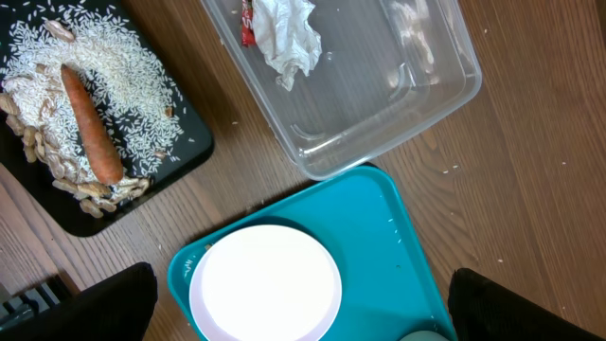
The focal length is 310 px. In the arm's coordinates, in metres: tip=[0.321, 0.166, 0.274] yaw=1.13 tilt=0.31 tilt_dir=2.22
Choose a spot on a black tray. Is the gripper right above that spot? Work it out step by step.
Black tray: pixel (181, 142)
Spot straight below the gripper: (268, 158)
Offset right in the image ~ -0.098 m
Offset up in the image ~ 0.020 m
Image right, in the arm's axes = (cos(yaw), sin(yaw)) = (cos(1.13), sin(1.13)) = (0.427, 0.904)
Image up, in the arm's axes = (-sin(yaw), cos(yaw)) = (-0.904, 0.427)
Move = offset right * image right + offset up * image up = -0.098 * (0.427, 0.904) + 0.020 * (-0.904, 0.427) = (-0.060, -0.080) m
Target = tip + move = (0.321, 0.166) + (-0.060, -0.080) = (0.261, 0.086) m
Distance to move = sqrt((-0.060)**2 + (-0.080)**2) = 0.100 m
Lined up (within 0.02 m)? 0.100 >= 0.02, so no
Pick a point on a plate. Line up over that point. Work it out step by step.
Plate: pixel (266, 285)
Spot straight below the gripper: (268, 158)
Offset right in the image ~ -0.005 m
Offset up in the image ~ -0.162 m
Image right, in the arm's axes = (cos(yaw), sin(yaw)) = (cos(1.13), sin(1.13)) = (0.427, 0.904)
Image up, in the arm's axes = (-sin(yaw), cos(yaw)) = (-0.904, 0.427)
Move = offset right * image right + offset up * image up = -0.005 * (0.427, 0.904) + (-0.162) * (-0.904, 0.427) = (0.144, -0.074) m
Target = tip + move = (0.321, 0.166) + (0.144, -0.074) = (0.465, 0.092) m
Distance to move = sqrt(0.144**2 + (-0.074)**2) = 0.162 m
Lined up to begin with (within 0.02 m)? 0.162 >= 0.02, so no
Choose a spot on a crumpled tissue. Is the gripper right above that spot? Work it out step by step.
Crumpled tissue: pixel (285, 33)
Spot straight below the gripper: (268, 158)
Offset right in the image ~ 0.016 m
Offset up in the image ~ 0.129 m
Image right, in the arm's axes = (cos(yaw), sin(yaw)) = (cos(1.13), sin(1.13)) = (0.427, 0.904)
Image up, in the arm's axes = (-sin(yaw), cos(yaw)) = (-0.904, 0.427)
Move = offset right * image right + offset up * image up = 0.016 * (0.427, 0.904) + 0.129 * (-0.904, 0.427) = (-0.110, 0.070) m
Target = tip + move = (0.321, 0.166) + (-0.110, 0.070) = (0.211, 0.236) m
Distance to move = sqrt((-0.110)**2 + 0.070**2) = 0.130 m
Lined up (within 0.02 m)? 0.130 >= 0.02, so no
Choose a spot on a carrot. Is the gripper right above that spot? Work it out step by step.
Carrot: pixel (91, 124)
Spot straight below the gripper: (268, 158)
Offset right in the image ~ -0.183 m
Offset up in the image ~ 0.041 m
Image right, in the arm's axes = (cos(yaw), sin(yaw)) = (cos(1.13), sin(1.13)) = (0.427, 0.904)
Image up, in the arm's axes = (-sin(yaw), cos(yaw)) = (-0.904, 0.427)
Move = offset right * image right + offset up * image up = -0.183 * (0.427, 0.904) + 0.041 * (-0.904, 0.427) = (-0.115, -0.148) m
Target = tip + move = (0.321, 0.166) + (-0.115, -0.148) = (0.206, 0.018) m
Distance to move = sqrt((-0.115)**2 + (-0.148)**2) = 0.187 m
Lined up (within 0.02 m)? 0.187 >= 0.02, so no
